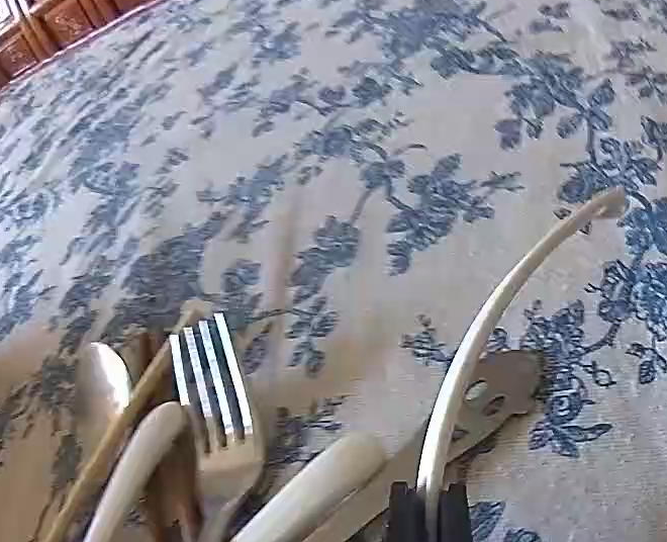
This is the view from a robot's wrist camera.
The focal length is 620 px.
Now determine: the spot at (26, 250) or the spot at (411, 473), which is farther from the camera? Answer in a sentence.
The spot at (26, 250) sits farther back.

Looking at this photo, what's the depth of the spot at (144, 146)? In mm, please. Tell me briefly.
367 mm, roughly.

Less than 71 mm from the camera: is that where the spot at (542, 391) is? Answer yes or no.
no

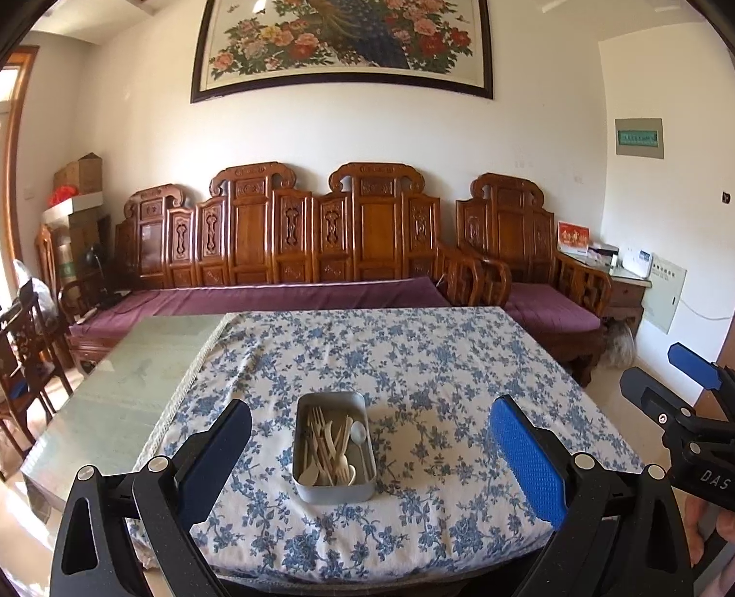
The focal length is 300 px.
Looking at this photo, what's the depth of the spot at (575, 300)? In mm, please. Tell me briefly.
1421 mm, roughly.

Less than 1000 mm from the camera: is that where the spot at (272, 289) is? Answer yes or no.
no

